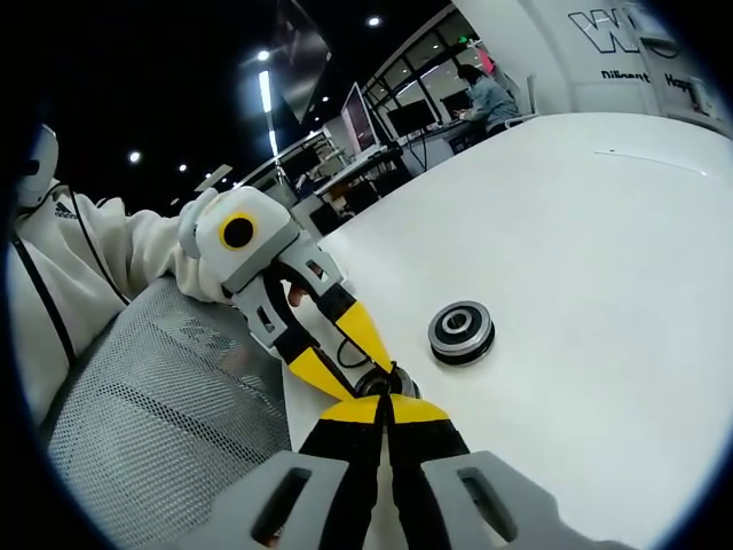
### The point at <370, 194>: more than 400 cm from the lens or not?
no

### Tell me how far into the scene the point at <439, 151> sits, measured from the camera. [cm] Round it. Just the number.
186

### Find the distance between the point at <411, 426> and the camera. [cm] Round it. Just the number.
8

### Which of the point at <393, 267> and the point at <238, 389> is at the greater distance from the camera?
point at <393, 267>

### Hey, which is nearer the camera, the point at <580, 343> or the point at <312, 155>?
point at <580, 343>

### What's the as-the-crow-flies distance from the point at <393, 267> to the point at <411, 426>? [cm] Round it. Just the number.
22

